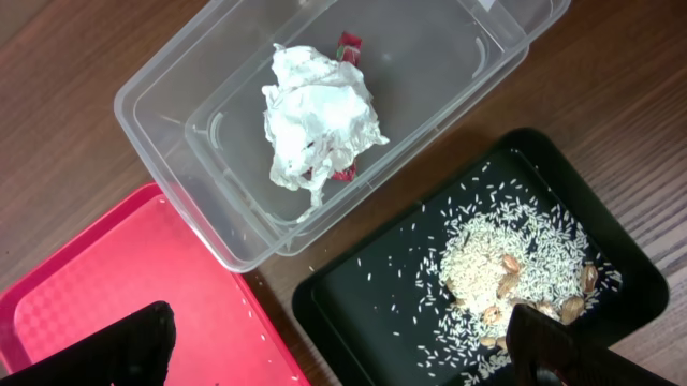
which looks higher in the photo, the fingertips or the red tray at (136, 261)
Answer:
The red tray at (136, 261) is higher in the photo.
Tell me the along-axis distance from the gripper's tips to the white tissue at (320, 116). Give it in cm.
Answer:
24.0 cm.
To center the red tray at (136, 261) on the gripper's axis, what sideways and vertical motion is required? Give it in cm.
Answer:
The gripper should go 22.9 cm left and 16.0 cm down.
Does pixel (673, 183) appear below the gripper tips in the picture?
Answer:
No.
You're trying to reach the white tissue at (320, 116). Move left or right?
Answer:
Pretty sure it's left.
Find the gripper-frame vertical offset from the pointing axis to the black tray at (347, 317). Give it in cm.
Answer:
Move 19.0 cm down.
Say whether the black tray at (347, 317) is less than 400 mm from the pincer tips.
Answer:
yes
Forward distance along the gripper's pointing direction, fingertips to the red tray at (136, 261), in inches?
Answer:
Still 9.7 in.
